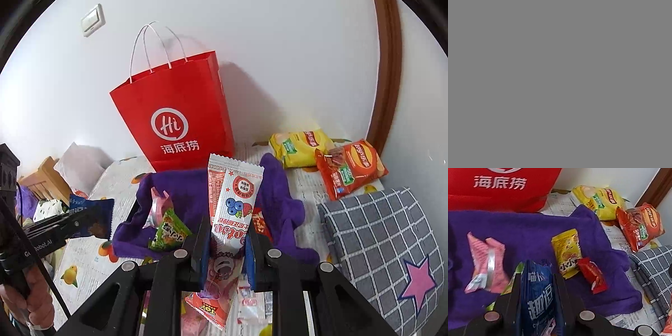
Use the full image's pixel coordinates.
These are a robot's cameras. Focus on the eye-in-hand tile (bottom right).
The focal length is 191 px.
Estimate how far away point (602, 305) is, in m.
0.280
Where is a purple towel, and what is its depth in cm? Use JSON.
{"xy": [522, 232], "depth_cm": 37.1}
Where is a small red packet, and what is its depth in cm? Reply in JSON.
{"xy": [592, 275], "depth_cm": 31.9}
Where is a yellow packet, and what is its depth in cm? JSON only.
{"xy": [567, 253], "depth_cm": 32.8}
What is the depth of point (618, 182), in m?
0.584
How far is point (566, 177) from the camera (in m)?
0.517
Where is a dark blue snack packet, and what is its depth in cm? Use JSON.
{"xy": [538, 304], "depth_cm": 9.3}
